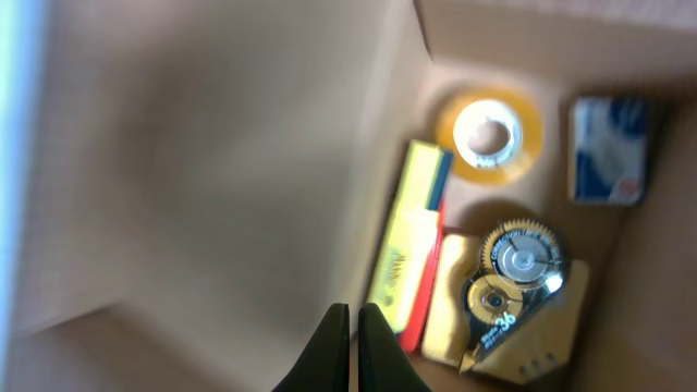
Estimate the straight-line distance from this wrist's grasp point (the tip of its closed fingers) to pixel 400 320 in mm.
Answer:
127

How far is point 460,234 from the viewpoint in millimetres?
218

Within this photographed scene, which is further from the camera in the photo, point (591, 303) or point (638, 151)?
point (591, 303)

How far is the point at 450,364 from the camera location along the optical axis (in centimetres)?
21.9

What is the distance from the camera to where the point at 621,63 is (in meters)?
0.15

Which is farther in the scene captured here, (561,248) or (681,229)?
(561,248)

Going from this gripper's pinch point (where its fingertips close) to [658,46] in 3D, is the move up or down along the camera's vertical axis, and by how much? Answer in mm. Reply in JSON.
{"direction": "up", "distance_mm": 88}

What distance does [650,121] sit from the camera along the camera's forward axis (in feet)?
0.59

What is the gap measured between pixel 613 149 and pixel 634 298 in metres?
0.07

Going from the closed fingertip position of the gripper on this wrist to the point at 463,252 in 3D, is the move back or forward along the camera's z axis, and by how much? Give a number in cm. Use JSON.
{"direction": "forward", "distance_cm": 12.0}

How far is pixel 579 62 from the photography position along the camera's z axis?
0.16m

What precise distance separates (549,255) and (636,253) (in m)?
0.04

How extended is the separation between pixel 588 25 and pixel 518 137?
3.05 inches

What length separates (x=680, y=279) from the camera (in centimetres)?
14.3

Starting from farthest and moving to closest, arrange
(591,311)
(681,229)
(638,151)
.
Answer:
(591,311), (638,151), (681,229)

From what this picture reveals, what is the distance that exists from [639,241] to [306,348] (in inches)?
7.41

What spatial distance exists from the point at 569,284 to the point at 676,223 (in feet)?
0.20

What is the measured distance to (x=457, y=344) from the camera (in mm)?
217

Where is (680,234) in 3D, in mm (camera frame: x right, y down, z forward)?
(140, 16, 149)

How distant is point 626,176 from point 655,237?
0.111ft

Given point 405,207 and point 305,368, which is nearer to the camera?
point 305,368

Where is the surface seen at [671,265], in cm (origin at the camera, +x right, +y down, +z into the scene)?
(13.8, 2.9, 15.0)

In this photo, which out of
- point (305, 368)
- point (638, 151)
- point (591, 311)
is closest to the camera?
point (305, 368)

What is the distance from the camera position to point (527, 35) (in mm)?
144

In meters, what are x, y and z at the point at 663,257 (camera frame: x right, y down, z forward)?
(0.140, 0.027, 0.156)

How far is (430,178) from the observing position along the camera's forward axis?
198 mm

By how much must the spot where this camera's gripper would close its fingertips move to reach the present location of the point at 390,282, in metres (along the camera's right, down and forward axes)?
(0.024, 0.016, 0.109)
